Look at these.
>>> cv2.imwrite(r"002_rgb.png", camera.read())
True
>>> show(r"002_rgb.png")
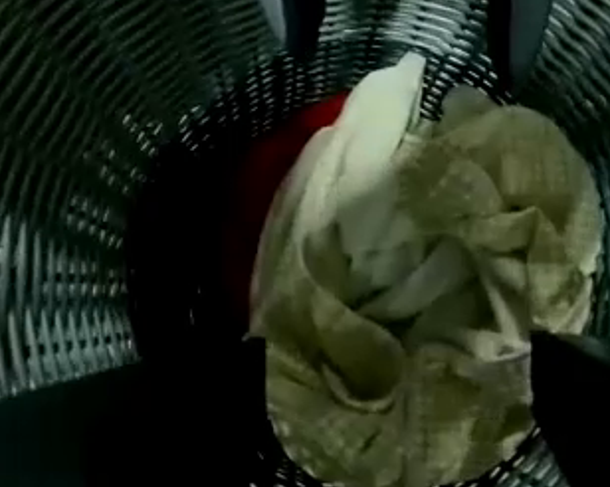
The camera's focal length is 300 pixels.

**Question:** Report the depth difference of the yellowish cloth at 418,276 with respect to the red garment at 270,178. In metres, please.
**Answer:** -0.104m.

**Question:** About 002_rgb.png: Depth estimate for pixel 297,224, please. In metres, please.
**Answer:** 0.195m.

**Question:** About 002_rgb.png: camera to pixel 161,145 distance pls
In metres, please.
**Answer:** 0.221m.

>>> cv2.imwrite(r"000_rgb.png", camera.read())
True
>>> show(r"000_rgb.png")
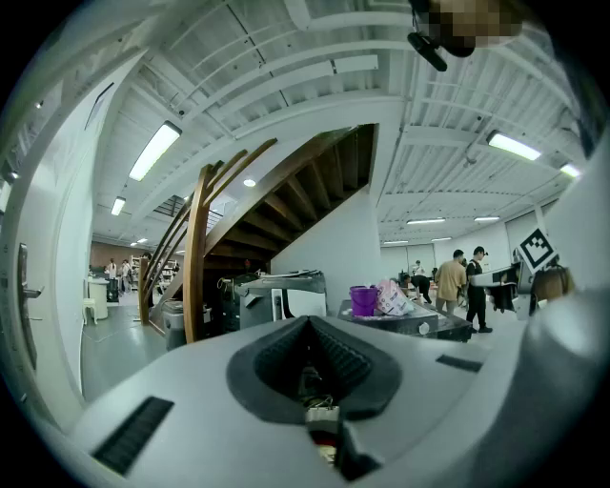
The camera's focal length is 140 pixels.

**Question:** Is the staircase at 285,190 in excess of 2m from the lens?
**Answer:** No.

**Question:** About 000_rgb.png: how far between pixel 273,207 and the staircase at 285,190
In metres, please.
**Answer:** 0.214m.

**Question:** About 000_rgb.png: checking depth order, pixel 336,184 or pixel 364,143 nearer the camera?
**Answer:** Pixel 364,143.

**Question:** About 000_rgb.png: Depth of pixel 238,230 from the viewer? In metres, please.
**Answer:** 1.497m.

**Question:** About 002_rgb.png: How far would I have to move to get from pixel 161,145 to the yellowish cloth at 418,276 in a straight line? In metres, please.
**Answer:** 0.205m.

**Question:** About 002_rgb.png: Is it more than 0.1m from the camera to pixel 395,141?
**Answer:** Yes.

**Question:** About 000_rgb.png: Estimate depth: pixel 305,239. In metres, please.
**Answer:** 2.323m.

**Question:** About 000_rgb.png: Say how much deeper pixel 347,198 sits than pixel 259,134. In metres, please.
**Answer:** 1.100m.

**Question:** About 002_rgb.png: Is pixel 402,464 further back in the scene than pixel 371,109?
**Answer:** No.

